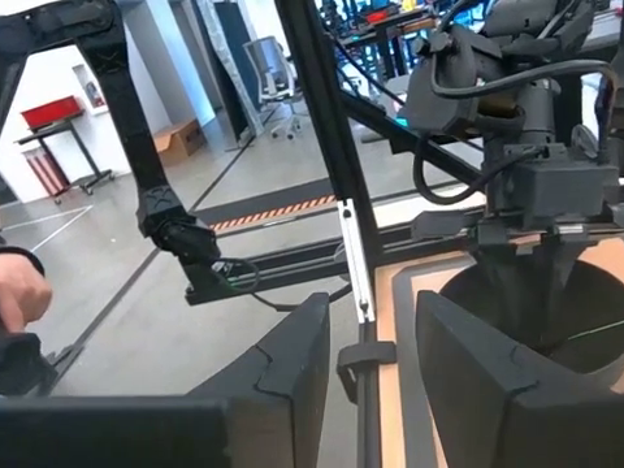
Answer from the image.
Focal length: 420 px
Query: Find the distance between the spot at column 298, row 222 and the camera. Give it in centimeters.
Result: That's 279.6 centimeters.
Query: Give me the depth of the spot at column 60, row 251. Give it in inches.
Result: That's 150.0 inches.
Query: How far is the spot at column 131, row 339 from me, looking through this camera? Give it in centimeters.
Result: I'd say 218.3 centimeters.
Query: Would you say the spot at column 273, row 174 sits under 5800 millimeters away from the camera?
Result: yep
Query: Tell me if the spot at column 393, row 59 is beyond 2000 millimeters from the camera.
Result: yep
